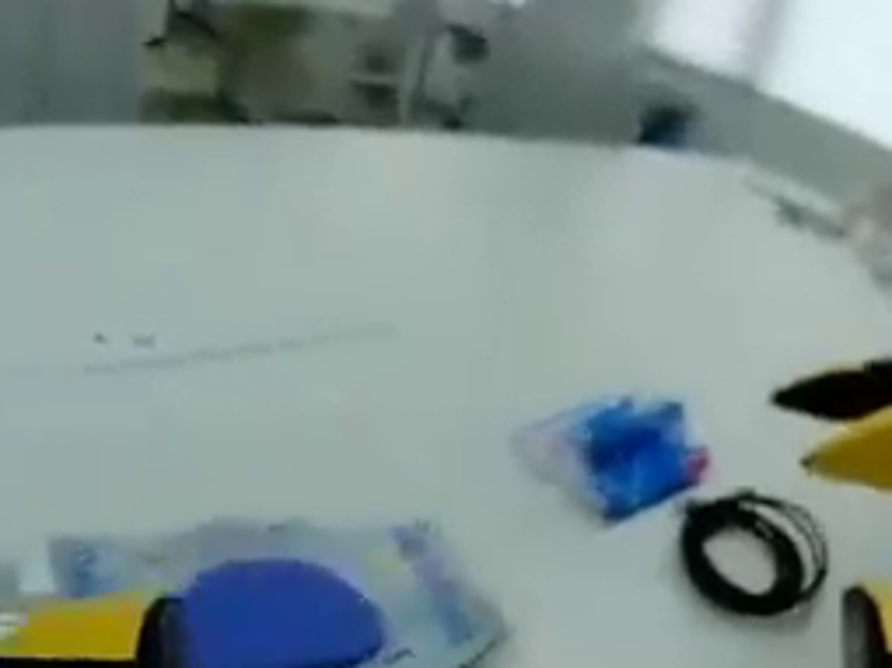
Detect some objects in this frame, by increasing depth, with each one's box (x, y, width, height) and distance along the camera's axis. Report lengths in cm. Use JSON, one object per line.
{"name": "coiled black cable", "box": [679, 490, 150, 129], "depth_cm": 51.7}
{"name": "small blue plastic packet", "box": [514, 395, 196, 130], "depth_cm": 53.5}

